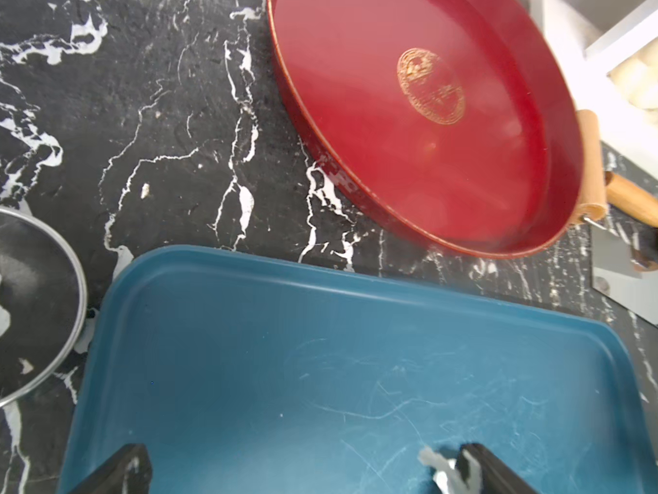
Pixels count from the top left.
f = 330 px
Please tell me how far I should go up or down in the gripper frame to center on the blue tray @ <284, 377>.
down by 35 mm
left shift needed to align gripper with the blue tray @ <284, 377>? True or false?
true
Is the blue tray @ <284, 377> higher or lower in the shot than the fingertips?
higher
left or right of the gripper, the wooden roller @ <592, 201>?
right
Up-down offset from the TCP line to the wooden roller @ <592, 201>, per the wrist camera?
up by 16 mm
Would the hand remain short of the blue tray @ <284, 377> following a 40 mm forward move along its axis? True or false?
true
